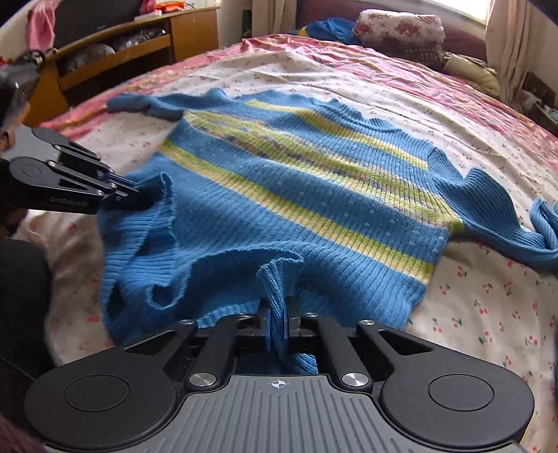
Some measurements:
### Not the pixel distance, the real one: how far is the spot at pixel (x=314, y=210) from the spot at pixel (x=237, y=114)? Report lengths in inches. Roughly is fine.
8 inches.

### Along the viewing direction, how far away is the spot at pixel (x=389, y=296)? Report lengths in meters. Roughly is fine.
0.17 meters.

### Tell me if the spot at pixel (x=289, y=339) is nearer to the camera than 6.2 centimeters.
Nope.

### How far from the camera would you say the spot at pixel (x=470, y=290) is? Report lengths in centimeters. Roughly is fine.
19 centimeters.

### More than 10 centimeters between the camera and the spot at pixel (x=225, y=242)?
Yep.

